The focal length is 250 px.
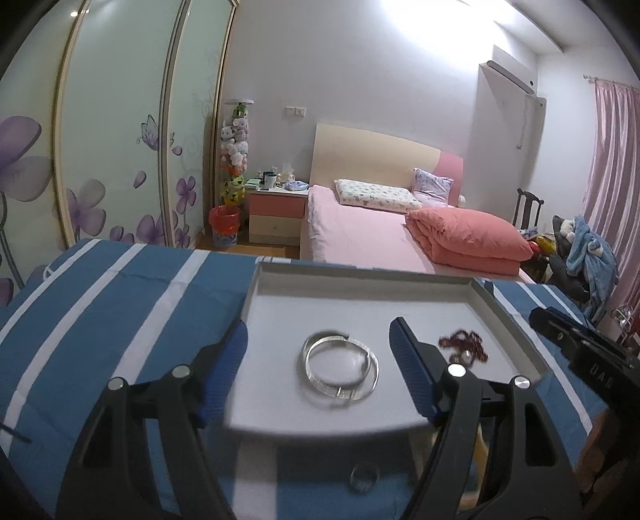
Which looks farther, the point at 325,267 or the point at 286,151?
the point at 286,151

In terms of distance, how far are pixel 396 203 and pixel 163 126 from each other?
5.457 feet

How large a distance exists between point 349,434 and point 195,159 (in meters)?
1.969

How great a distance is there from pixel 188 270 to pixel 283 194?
161.1 cm

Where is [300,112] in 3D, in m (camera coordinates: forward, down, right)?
(1.833, -1.278, -0.159)

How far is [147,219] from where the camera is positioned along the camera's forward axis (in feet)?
3.649

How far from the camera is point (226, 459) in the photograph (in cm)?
12.1

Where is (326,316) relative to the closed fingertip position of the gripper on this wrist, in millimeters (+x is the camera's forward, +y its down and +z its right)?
(146, 29, 9)

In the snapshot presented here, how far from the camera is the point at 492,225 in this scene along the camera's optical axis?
3.712 feet

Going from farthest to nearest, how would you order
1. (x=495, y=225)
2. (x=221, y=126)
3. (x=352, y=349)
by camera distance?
(x=221, y=126) > (x=495, y=225) > (x=352, y=349)

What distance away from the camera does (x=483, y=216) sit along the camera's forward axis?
3.986ft

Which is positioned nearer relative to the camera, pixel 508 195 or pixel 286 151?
pixel 286 151

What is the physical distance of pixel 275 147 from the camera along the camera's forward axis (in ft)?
6.456

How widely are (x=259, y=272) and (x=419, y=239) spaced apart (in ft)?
4.131

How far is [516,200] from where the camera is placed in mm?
2278

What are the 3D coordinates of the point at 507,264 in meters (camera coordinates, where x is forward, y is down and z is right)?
(1.114, 0.020, 1.090)

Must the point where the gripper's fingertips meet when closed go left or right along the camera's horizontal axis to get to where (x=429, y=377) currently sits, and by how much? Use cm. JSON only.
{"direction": "right", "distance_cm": 3.7}

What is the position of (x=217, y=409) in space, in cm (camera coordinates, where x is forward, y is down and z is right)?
(6.7, 5.0, -3.4)

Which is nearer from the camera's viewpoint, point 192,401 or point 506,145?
point 192,401

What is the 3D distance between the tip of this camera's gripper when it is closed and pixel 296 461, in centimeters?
10.8

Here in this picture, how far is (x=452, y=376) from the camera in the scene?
0.066m

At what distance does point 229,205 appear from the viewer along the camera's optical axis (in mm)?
1960

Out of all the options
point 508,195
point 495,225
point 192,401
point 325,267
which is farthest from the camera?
point 508,195

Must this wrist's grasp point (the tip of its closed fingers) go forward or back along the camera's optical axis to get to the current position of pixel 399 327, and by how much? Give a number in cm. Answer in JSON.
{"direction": "back", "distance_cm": 2.5}

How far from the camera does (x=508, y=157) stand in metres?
2.035

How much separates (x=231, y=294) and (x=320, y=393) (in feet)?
0.538

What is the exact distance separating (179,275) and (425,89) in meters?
2.473
